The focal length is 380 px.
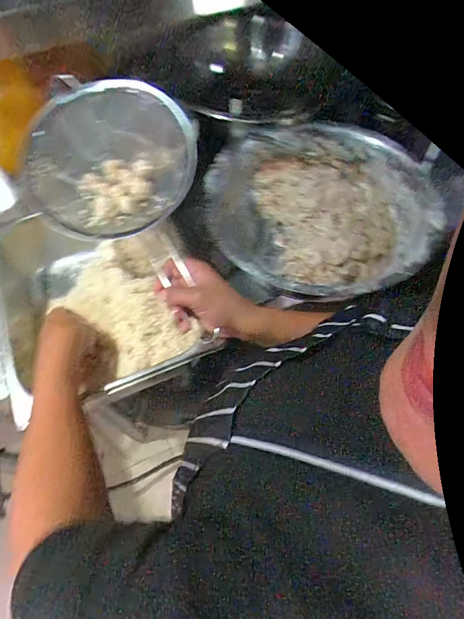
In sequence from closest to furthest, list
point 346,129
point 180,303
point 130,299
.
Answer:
point 180,303, point 130,299, point 346,129

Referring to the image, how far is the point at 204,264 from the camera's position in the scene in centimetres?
45.2

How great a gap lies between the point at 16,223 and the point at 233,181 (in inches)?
13.96

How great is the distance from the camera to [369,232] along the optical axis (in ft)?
1.954

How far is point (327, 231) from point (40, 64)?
1.629 feet

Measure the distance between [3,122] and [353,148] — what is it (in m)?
0.592

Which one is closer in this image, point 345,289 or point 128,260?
point 345,289

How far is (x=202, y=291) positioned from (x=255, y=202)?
0.311 metres

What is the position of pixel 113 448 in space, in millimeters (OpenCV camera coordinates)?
(-394, 464, 1267)

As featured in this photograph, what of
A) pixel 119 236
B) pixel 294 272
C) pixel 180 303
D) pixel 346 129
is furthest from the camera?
pixel 346 129

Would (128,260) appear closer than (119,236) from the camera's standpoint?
No

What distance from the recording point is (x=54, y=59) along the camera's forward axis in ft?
1.773

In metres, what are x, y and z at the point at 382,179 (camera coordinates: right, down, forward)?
(0.268, -0.232, 0.676)

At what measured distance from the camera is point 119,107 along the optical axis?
1.671 feet

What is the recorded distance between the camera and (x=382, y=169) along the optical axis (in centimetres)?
67.2

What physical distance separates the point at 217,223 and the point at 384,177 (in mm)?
309

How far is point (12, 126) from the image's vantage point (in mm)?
624

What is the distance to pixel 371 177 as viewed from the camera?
673 millimetres

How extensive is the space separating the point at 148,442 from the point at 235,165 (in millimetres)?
964

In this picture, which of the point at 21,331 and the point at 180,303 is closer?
the point at 180,303

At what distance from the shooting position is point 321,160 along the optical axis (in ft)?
2.160

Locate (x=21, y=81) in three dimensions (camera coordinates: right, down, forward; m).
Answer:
(-0.301, -0.326, 0.541)

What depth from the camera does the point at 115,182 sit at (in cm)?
51.6
